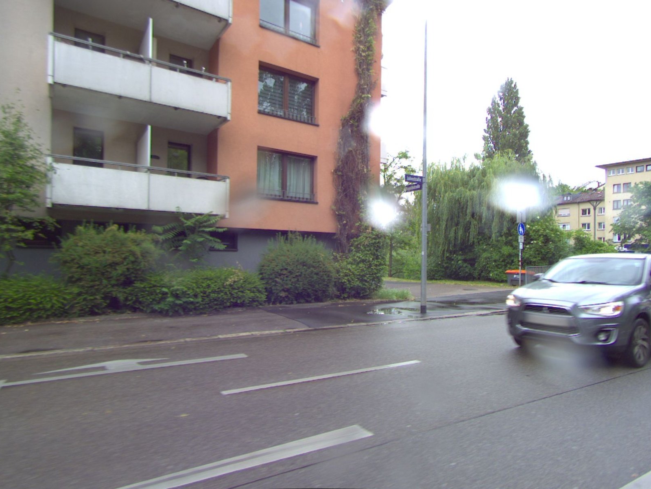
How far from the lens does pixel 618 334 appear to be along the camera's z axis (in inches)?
228

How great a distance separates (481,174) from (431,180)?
3.21m

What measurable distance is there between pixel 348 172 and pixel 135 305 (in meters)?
8.46

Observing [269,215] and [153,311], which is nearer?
[153,311]

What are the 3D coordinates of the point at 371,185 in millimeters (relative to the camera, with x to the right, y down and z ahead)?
(1804, -2247, 15917)

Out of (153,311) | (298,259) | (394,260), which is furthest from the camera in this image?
(394,260)

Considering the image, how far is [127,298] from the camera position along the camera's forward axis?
9.67 m

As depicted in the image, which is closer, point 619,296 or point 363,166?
point 619,296

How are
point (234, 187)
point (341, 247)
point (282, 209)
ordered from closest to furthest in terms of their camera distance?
point (234, 187) < point (282, 209) < point (341, 247)

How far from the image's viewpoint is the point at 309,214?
14448mm

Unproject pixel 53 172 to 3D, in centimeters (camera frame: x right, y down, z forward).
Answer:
(-636, -162, 929)

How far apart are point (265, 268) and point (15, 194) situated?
6.08m

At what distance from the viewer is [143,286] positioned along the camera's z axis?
382 inches

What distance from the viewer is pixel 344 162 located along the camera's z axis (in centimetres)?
1505

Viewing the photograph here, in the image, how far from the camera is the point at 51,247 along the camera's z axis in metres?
10.4

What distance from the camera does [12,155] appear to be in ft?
28.4

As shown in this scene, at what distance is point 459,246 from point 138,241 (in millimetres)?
20832

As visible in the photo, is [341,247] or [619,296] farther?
[341,247]

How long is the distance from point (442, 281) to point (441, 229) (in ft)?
13.4

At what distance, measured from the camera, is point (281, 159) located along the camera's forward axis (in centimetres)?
1415

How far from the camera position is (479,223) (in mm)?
24728

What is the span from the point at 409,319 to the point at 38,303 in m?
8.28

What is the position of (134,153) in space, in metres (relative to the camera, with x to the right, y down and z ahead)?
(-5.79, -2.64, 12.05)
